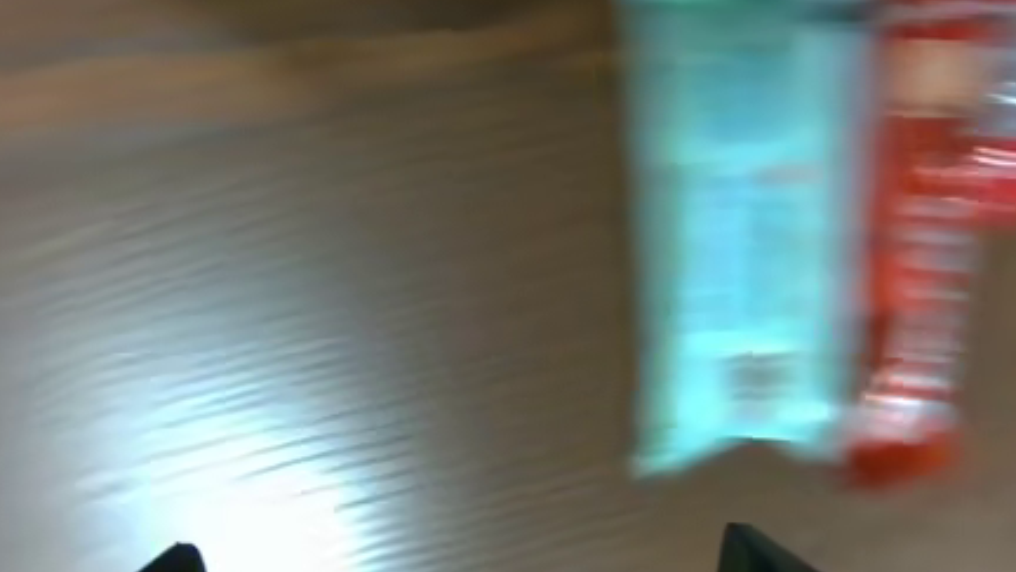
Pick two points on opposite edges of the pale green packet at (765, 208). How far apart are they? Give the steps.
Actual size: about 5.1 cm
Edges: (636, 213), (857, 205)
Size in the image = sqrt((857 - 636)^2 + (213 - 205)^2) = 221 px
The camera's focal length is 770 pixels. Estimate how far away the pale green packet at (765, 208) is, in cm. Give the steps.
Depth = focal length * actual size / size in the image = 770 * 5.1 / 221 = 17.8 cm
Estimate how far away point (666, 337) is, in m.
0.202
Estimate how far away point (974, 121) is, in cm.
17.1
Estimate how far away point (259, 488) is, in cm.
20.4
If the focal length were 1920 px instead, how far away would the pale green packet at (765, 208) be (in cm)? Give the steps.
Depth = focal length * actual size / size in the image = 1920 * 5.1 / 221 = 44.3 cm
